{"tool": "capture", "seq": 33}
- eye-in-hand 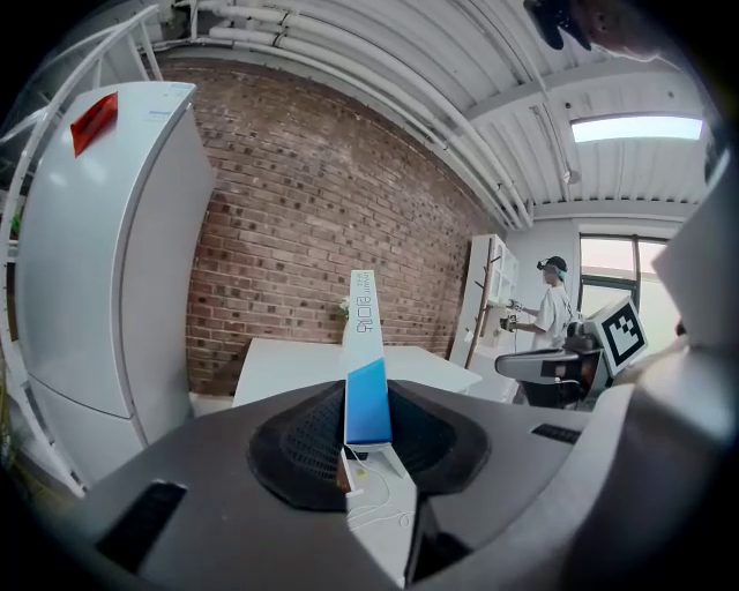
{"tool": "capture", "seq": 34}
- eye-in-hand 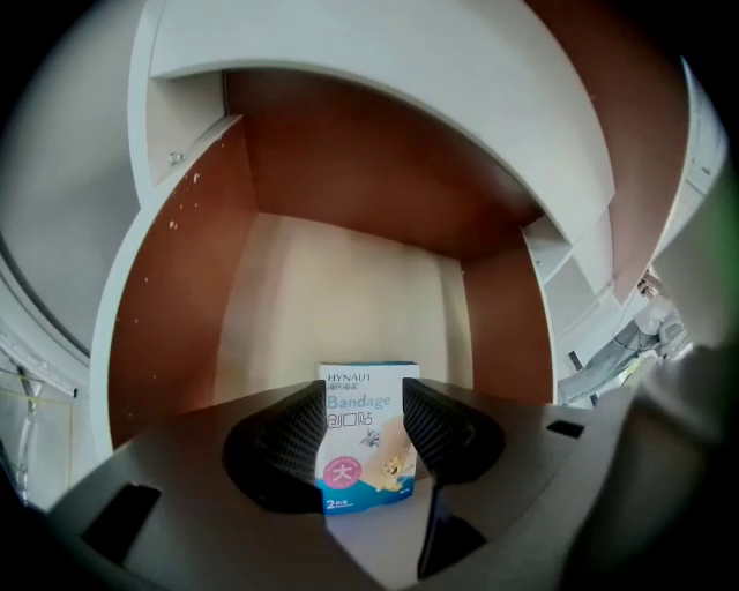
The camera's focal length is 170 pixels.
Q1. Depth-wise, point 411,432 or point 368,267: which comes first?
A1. point 411,432

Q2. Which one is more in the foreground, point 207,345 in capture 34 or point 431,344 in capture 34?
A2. point 207,345 in capture 34

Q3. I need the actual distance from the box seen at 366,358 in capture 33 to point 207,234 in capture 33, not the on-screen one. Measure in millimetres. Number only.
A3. 1007

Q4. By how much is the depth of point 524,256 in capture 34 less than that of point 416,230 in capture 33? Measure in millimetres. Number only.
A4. 1127

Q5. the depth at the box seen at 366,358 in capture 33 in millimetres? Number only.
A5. 104

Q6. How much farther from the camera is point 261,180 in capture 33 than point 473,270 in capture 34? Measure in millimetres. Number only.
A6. 530

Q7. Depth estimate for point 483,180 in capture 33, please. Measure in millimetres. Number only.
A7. 1472

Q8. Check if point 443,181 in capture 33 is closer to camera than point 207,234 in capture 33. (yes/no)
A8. no

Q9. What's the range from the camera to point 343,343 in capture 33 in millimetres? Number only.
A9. 1022

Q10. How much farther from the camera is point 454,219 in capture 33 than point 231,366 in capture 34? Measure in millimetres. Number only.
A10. 1388

